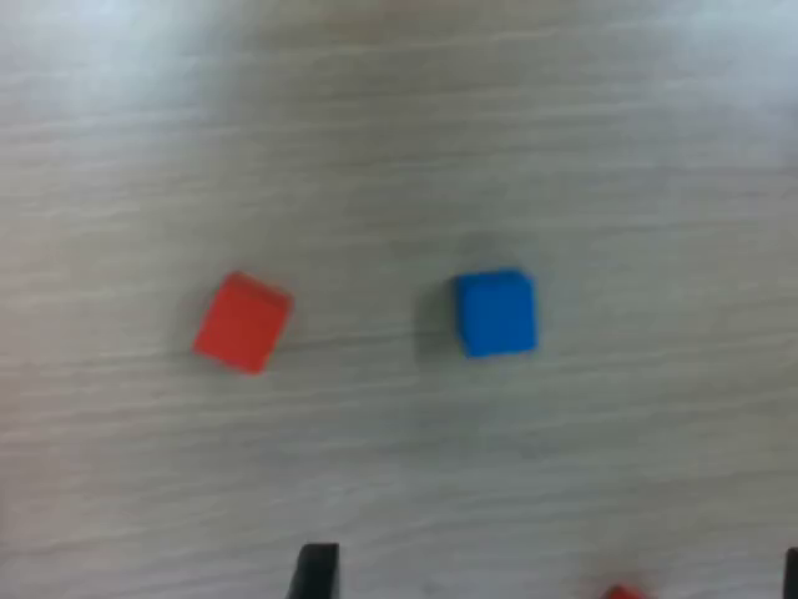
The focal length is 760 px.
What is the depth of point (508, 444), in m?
0.308
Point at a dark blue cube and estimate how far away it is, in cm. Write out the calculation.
Pixel: (494, 300)
Edges: (491, 272), (501, 354)
Apparent size = sqrt((501 - 491)^2 + (354 - 272)^2) = 83 px
Actual size: about 3.1 cm
Depth = focal length * actual size / apparent size = 760 * 3.1 / 83 = 28.4 cm
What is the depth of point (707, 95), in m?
0.282
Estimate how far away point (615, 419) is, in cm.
30.9
